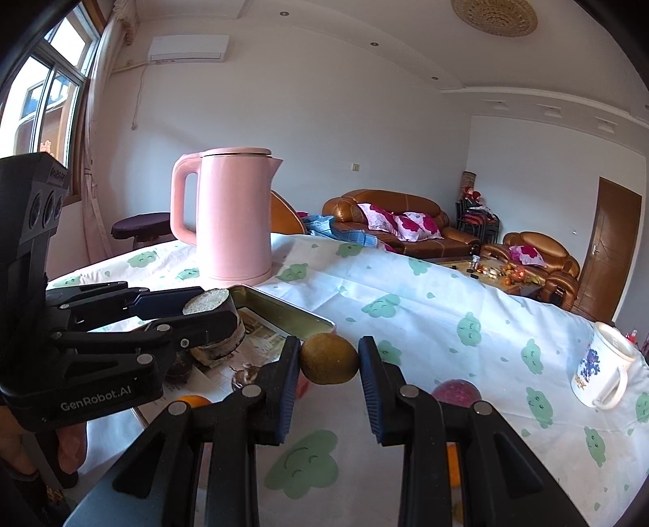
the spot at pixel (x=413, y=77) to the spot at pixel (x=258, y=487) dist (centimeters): 420.6
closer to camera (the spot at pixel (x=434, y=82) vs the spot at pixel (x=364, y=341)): spot at pixel (x=364, y=341)
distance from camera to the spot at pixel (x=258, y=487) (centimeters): 12.3
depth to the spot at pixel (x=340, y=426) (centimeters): 18.5
